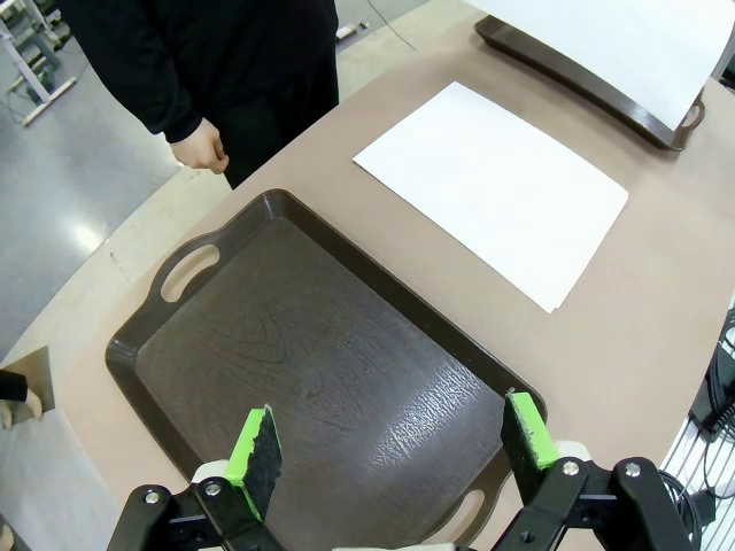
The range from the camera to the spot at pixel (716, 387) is 479 millimetres.
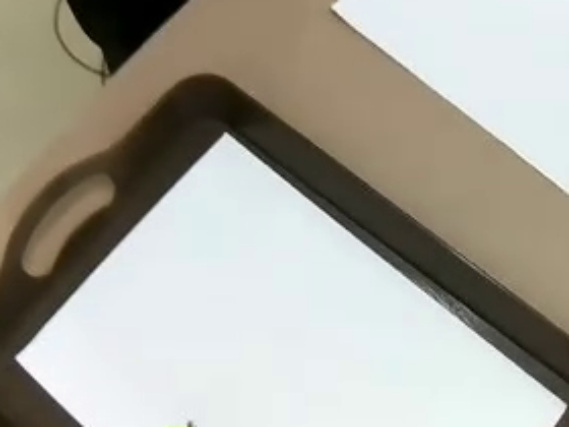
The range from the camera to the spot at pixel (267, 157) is 502 millimetres.
